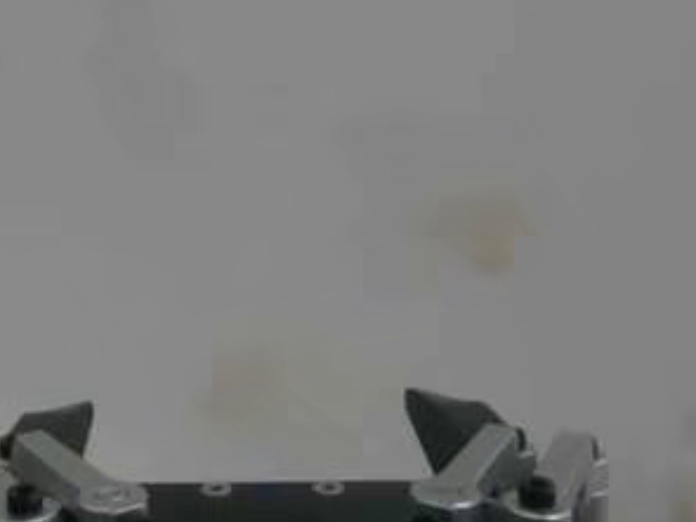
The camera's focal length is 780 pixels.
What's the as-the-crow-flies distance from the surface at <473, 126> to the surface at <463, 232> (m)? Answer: Somewhere around 0.085m.
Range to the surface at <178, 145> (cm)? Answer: Close to 61.0cm.
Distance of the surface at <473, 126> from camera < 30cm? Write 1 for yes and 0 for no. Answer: 0
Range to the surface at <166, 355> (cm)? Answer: About 61.2cm.
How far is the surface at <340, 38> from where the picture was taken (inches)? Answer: Looks like 24.7in.
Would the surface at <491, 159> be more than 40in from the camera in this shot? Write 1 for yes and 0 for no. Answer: 0
